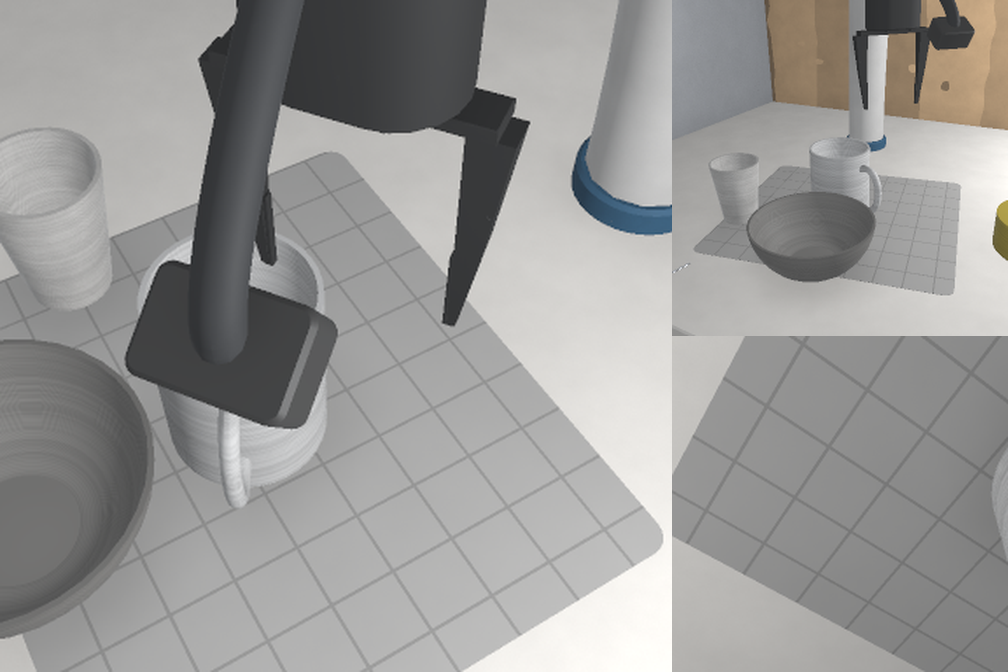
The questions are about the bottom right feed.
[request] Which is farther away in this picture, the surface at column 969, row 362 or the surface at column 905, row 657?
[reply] The surface at column 905, row 657
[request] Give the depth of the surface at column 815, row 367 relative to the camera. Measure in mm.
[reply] About 272 mm
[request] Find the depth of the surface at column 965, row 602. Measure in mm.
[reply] About 324 mm
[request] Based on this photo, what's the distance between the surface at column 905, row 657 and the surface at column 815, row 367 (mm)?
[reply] About 193 mm
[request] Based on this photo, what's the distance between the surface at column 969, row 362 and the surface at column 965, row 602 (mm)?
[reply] About 145 mm
